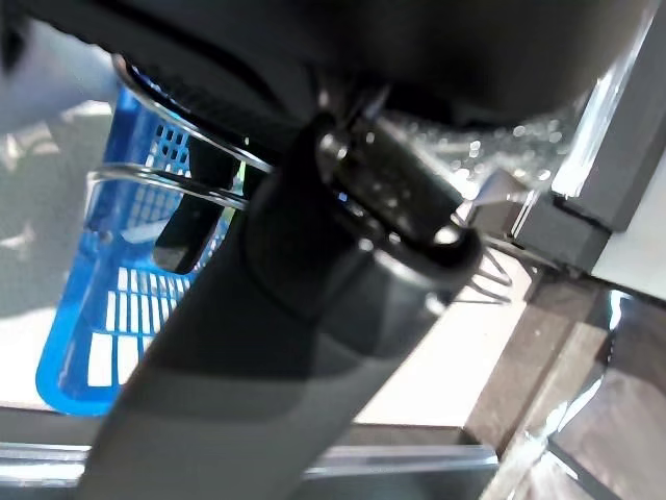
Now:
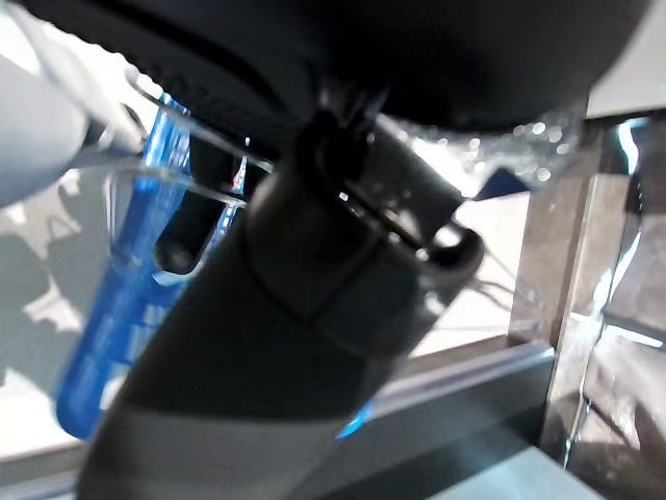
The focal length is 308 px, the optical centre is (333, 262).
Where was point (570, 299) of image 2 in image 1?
[526, 419]
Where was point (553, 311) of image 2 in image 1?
[507, 424]
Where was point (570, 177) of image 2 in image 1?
[559, 314]
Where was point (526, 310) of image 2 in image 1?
[485, 414]
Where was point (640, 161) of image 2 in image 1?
[620, 324]
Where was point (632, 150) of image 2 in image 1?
[616, 312]
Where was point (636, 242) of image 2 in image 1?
[595, 387]
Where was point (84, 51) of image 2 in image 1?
hidden
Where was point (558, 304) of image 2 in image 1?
[514, 419]
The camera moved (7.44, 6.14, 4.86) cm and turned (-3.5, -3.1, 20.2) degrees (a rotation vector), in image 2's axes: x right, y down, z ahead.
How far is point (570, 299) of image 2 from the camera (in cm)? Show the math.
Same point in image 1: (526, 419)
Lens distortion: small
Without the rotation = (526, 419) rotated by (3.5, 3.1, -20.2) degrees = (586, 323)
Parallax in y = 323 - 299 = 24 px
Pixels from centre = 323 - 262 = 61 px
Depth = (focal length * move down - pixels from centre * move ahead) / parallax = (308 * 6.14 - 61 * 4.86) / 24 = (1891.12 - 296.46) / 24 = 1594.66 / 24 = 66.4 cm
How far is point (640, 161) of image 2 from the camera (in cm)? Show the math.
Same point in image 1: (620, 324)
Lens distortion: too large to triangulate
Estimated depth: about 63.4 cm
